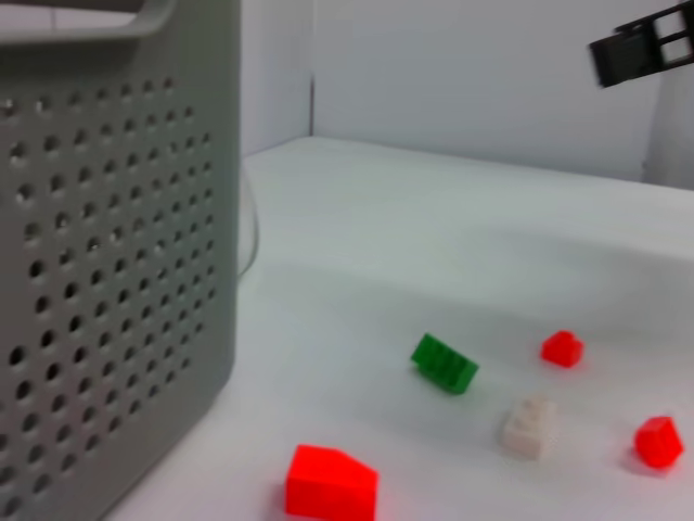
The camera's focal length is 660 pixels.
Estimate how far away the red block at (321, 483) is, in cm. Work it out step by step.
Actual size ≈ 3.1 cm
Edges: (287, 479), (376, 490)
Apparent size = sqrt((376 - 287)^2 + (490 - 479)^2) = 90 px
Distance from the camera = focal length * actual size / apparent size = 660 * 3.1 / 90 = 22.7 cm
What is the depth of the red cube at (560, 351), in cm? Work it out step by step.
Actual size ≈ 1.8 cm
Edges: (551, 361), (576, 336)
Apparent size = sqrt((576 - 551)^2 + (361 - 336)^2) = 35 px
Distance from the camera = focal length * actual size / apparent size = 660 * 1.8 / 35 = 33.9 cm
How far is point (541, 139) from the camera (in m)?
0.759
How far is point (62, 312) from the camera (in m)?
0.183
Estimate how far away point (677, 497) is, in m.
0.255
